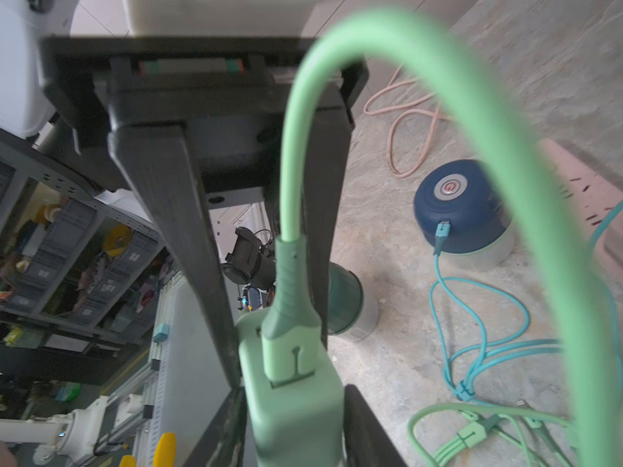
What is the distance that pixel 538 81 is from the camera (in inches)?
16.21

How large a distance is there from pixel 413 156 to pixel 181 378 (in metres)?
0.711

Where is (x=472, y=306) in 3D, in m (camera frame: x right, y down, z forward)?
(0.191, 0.083, 0.326)

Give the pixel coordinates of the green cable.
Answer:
[396, 32]

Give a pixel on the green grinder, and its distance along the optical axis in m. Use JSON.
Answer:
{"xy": [347, 299], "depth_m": 0.335}

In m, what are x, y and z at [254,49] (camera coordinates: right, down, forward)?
(-0.018, -0.054, 0.084)

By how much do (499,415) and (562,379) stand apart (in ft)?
0.208

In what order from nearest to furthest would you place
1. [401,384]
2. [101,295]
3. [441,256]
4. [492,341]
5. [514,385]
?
1. [514,385]
2. [492,341]
3. [401,384]
4. [441,256]
5. [101,295]

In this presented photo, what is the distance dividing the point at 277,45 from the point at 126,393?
99.9cm

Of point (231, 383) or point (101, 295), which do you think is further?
point (101, 295)

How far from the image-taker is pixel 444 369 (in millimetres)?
310

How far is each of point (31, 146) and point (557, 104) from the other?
63.6 cm

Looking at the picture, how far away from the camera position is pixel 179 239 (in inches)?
3.03

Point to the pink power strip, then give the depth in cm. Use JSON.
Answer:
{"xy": [581, 198], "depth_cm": 28.7}

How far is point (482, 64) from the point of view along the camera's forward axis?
1.609 feet

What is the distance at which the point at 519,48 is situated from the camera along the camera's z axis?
459 millimetres

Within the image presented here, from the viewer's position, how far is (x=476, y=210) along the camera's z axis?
0.266 meters

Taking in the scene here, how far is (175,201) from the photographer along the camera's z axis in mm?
75

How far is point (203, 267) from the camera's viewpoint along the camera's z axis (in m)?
0.080

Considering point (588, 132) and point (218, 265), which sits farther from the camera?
point (588, 132)
